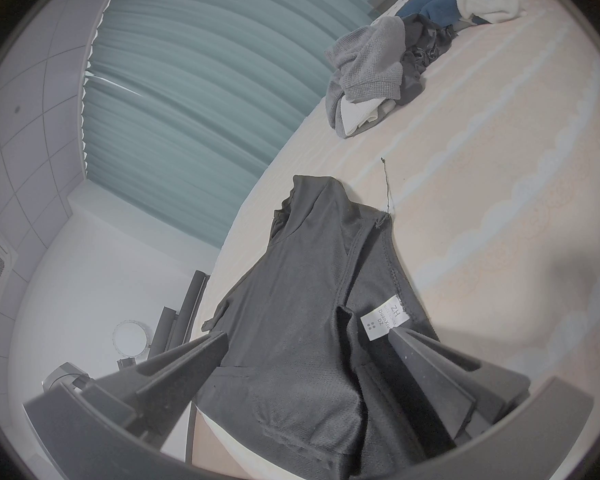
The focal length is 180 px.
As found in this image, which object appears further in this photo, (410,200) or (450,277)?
(410,200)

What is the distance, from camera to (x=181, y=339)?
1.711m

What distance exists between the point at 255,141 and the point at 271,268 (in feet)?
4.895

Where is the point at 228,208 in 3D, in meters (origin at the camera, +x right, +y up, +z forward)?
(-0.863, 0.379, 2.032)

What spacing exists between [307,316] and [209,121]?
5.767 feet

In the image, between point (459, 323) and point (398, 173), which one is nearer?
point (459, 323)

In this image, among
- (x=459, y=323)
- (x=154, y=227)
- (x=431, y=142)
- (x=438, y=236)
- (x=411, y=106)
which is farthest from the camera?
(x=154, y=227)

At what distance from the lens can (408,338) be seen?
7.0 centimetres

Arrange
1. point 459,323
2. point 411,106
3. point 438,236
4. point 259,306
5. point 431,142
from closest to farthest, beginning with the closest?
point 459,323 < point 438,236 < point 431,142 < point 411,106 < point 259,306

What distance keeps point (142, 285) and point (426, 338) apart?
2831 mm

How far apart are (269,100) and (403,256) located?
155.6 centimetres

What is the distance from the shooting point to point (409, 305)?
9.8 cm

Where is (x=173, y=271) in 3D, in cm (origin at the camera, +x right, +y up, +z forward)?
(-175.1, -41.9, 211.6)

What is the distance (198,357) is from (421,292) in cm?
13.0

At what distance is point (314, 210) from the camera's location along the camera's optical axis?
0.256 m

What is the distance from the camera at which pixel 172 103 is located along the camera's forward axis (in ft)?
3.626

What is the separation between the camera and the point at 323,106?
729mm

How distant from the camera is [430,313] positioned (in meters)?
0.087

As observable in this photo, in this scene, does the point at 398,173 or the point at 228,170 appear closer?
the point at 398,173

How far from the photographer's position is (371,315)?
4.59 inches

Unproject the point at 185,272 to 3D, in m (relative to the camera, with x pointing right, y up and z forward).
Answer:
(-1.606, -0.450, 2.200)

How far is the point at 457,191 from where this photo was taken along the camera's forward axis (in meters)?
0.100

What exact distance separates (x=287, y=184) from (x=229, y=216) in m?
1.852
